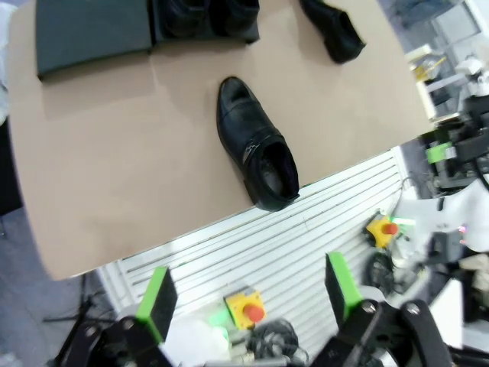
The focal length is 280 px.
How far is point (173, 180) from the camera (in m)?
0.483
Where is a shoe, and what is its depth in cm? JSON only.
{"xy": [255, 146], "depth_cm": 46.4}
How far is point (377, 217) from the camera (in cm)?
83.0
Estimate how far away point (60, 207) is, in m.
0.398
